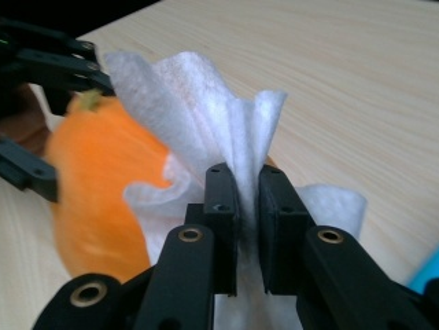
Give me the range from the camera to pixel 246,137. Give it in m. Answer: 0.104
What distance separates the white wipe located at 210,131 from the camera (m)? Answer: 0.117
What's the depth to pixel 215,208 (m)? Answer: 0.075
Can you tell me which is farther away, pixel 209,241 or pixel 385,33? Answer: pixel 385,33
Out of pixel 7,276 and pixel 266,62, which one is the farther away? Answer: pixel 266,62
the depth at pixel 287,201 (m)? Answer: 0.078
